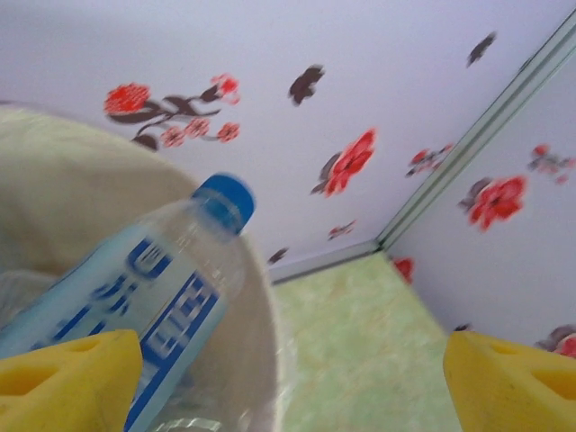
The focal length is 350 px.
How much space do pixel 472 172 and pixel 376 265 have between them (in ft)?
0.828

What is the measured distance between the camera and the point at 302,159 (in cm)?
43.1

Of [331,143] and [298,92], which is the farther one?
[331,143]

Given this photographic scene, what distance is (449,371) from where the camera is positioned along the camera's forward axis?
0.303 feet

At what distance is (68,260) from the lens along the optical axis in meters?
0.282

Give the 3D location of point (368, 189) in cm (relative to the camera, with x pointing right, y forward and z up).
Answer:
(13.4, 58.7, 4.4)

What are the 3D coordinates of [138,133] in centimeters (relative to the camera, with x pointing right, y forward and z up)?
(-12.1, 28.5, 6.6)

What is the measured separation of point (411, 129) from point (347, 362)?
14.16 inches

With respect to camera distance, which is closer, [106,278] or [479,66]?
[106,278]

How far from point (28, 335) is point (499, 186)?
0.693 meters

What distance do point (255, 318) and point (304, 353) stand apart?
35.7 cm

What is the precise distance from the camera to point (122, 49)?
9.13 inches

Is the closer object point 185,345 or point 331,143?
point 185,345

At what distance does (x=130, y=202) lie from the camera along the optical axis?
0.245 m

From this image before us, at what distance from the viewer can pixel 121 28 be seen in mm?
223

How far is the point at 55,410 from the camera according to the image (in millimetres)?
61

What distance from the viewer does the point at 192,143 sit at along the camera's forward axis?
322 mm
